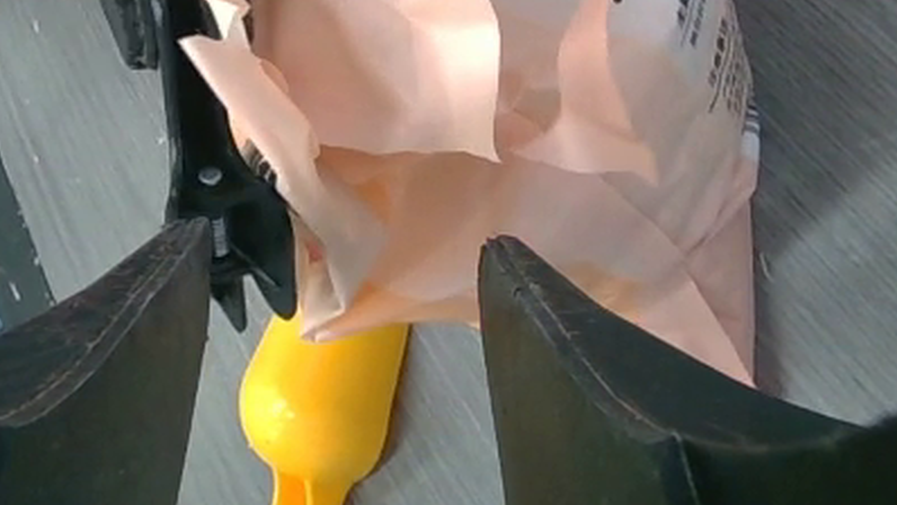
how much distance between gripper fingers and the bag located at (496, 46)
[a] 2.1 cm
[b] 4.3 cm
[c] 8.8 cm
[b]
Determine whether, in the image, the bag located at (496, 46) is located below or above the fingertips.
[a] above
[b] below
[a]
